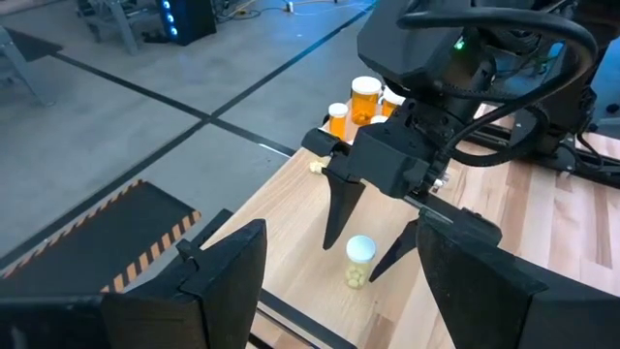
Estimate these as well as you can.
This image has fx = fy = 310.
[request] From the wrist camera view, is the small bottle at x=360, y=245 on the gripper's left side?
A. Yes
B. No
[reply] B. No
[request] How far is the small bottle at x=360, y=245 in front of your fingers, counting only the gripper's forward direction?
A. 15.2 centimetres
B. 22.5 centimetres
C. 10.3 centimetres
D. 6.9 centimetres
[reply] A. 15.2 centimetres
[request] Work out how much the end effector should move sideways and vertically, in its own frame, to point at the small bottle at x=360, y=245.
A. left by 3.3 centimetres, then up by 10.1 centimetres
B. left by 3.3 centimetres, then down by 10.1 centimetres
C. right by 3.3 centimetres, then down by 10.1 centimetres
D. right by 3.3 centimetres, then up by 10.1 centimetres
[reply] C. right by 3.3 centimetres, then down by 10.1 centimetres
